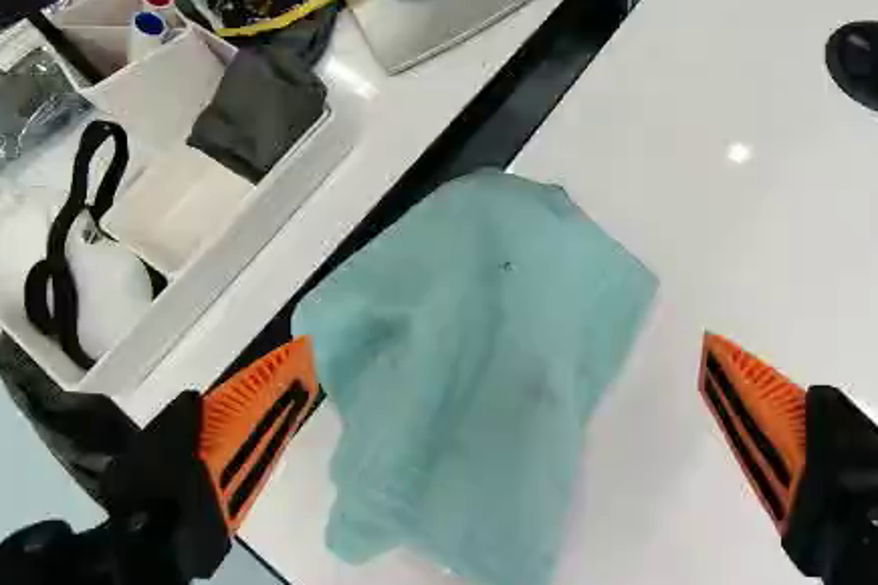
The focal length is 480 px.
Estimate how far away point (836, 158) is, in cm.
32.6
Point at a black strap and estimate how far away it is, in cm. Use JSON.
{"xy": [49, 285], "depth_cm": 32.5}
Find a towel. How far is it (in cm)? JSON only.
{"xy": [479, 366], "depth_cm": 22.9}
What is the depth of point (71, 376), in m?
0.283
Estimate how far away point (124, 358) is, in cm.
28.9
